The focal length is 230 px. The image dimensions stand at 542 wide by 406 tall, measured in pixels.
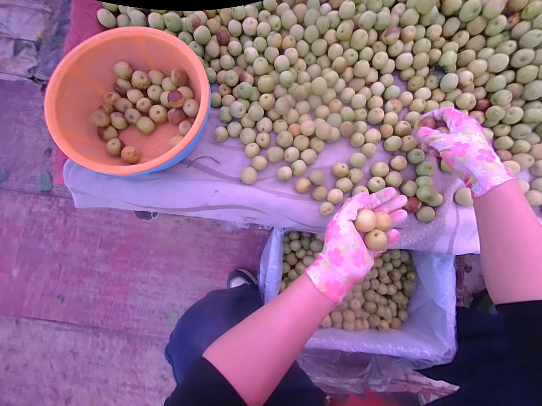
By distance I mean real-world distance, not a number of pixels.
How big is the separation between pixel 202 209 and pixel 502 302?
19.63 inches

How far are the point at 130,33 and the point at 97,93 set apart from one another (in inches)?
5.16

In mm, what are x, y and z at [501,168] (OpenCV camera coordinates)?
(325, -49, 331)

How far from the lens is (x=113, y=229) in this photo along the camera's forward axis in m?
0.871

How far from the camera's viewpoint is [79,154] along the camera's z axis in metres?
0.376

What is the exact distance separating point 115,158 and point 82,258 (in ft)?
2.222

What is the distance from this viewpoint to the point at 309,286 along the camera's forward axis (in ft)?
0.950

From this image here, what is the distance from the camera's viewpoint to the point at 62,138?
1.229 ft

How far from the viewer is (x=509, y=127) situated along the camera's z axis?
48.2 centimetres

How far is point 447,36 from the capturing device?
0.503 m

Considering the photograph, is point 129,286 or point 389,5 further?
point 129,286

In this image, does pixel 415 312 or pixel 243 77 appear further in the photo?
pixel 415 312

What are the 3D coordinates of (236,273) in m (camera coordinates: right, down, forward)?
(-0.113, 0.231, 0.765)

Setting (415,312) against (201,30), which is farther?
(415,312)

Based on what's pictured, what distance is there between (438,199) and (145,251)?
89.0 cm

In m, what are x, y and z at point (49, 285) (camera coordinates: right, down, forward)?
(-0.873, 0.327, 0.924)

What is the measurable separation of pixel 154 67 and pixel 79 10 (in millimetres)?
205

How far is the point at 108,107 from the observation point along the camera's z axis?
45.2cm

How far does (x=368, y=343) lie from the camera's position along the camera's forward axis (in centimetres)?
55.1

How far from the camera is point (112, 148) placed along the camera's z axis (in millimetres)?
436

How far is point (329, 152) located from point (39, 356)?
1.346 metres

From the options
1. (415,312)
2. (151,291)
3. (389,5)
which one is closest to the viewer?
(389,5)

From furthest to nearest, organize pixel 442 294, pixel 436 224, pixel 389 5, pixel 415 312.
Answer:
pixel 415 312, pixel 442 294, pixel 389 5, pixel 436 224
